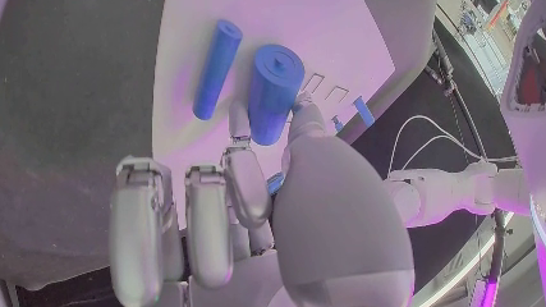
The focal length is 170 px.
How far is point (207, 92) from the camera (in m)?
0.09
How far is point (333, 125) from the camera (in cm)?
29.0
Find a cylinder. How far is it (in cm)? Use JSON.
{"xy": [226, 37], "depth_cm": 7.1}
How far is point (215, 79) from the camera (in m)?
0.09
